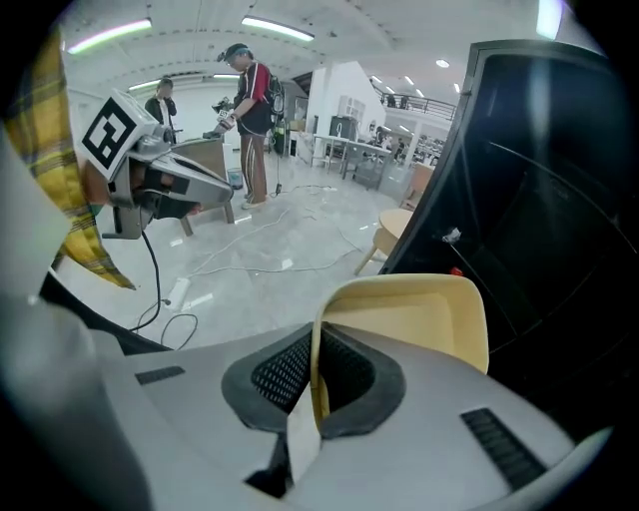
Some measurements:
The point at [237, 300] has a depth from the camera of 0.80 m.
Comparing the point at [446, 147] with the point at [296, 203], the object at greater depth is the point at [296, 203].
Ranking the point at [309, 216] and the point at [201, 241] by depth, the farther comes out as the point at [309, 216].
From the viewpoint of this photo, the point at [245, 189] is 1.94 m away.
Looking through the camera, the point at [342, 131] is about 3.01 m away.
The real-world distance between the point at [309, 216] and the point at [342, 131] is approximately 2.91 m.
